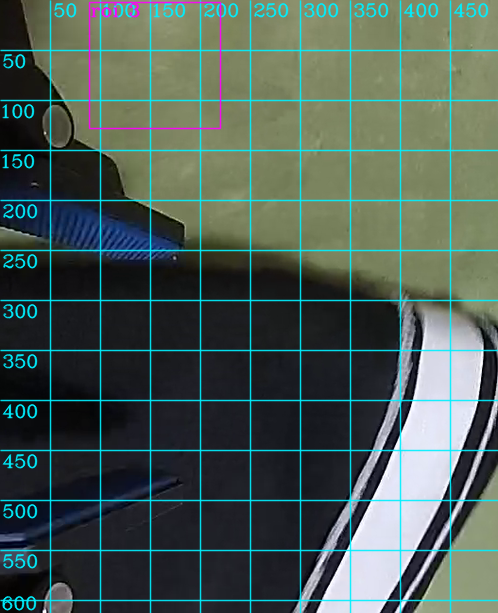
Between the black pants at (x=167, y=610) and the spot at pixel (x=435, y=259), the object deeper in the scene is the spot at pixel (x=435, y=259).
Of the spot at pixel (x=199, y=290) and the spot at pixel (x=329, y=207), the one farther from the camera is the spot at pixel (x=329, y=207).
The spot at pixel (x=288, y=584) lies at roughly 0.180 meters from the camera.
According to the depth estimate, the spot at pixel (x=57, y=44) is 0.138 meters from the camera.
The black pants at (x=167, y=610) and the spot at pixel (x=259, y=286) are 0.106 meters apart.
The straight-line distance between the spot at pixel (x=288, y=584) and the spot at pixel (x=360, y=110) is 0.162 meters.
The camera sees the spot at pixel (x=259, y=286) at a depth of 0.158 meters.
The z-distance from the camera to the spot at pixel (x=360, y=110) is 0.184 meters.
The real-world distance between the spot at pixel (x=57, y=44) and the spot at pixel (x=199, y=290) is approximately 0.078 meters.
